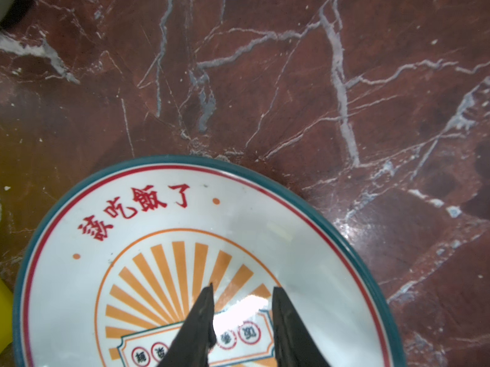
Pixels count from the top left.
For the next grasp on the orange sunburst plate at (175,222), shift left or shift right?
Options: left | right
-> left
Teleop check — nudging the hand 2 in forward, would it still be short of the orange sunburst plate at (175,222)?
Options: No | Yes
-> No
